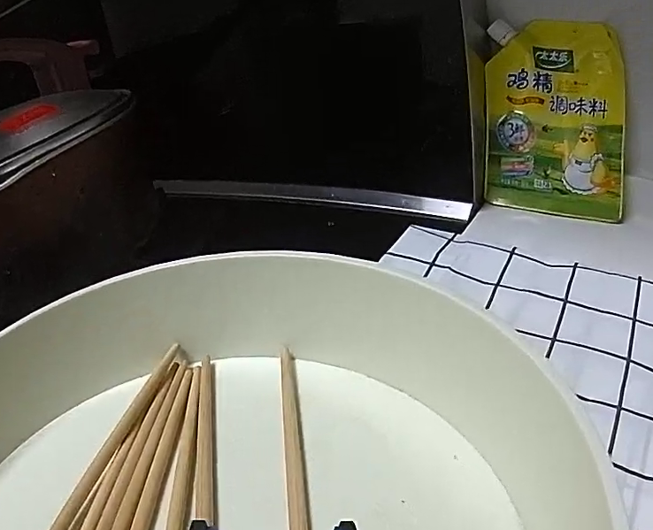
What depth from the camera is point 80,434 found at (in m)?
0.243

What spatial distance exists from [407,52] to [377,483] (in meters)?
0.346

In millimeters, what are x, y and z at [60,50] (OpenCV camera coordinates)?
(-173, -160, 325)

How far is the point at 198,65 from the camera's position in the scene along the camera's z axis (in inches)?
20.69

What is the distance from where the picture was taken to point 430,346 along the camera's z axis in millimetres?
221

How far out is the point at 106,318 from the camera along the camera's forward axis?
26.0cm

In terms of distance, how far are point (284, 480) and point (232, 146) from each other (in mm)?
421

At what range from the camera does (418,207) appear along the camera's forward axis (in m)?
0.482

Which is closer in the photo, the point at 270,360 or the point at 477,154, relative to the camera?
the point at 270,360

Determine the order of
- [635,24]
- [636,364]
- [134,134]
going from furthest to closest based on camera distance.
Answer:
[635,24] → [134,134] → [636,364]

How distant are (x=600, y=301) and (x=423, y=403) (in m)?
0.166

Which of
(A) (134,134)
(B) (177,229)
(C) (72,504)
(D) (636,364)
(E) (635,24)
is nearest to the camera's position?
(C) (72,504)

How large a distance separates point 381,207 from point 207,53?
0.232 meters

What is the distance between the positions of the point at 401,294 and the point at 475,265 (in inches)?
6.24

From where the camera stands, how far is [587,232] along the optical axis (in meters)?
0.425

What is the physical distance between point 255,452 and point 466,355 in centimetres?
9.8

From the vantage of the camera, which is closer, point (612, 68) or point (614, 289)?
point (614, 289)

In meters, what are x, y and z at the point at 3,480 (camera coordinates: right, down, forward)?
(-0.160, 0.099, 0.219)

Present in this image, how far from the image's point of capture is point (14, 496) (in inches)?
8.26

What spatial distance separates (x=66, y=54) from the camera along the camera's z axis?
1.081 feet

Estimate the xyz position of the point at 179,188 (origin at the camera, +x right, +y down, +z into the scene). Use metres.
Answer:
(-0.167, -0.095, 0.617)

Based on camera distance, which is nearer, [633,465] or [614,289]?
[633,465]

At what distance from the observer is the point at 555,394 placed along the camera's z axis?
160 mm
